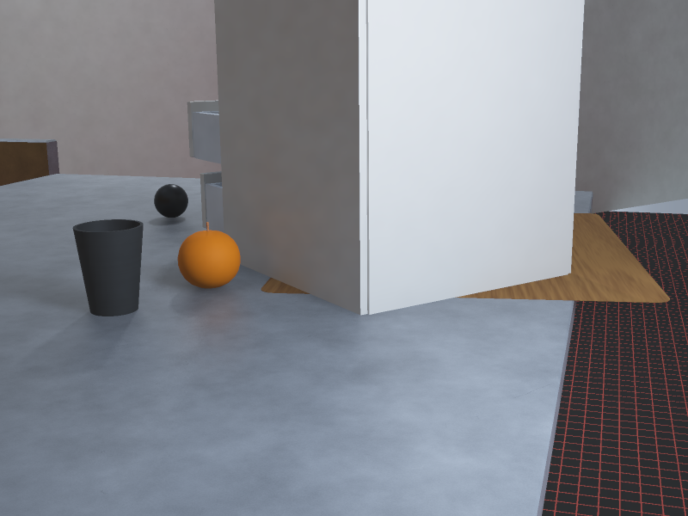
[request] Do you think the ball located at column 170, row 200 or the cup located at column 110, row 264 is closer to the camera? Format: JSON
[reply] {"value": "cup"}
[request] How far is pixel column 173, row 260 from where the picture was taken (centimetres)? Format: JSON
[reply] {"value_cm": 111.0}
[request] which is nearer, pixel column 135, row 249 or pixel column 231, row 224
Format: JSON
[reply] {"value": "pixel column 135, row 249"}
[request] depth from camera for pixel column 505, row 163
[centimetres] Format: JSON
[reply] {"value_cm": 93.0}
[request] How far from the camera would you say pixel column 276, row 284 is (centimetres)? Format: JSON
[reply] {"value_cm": 98.6}
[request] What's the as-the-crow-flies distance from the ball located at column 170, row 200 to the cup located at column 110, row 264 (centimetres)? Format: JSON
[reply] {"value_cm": 52.8}
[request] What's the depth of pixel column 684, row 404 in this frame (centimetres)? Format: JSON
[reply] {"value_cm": 247.4}
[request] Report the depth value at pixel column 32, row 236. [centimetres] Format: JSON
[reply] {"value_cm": 126.3}
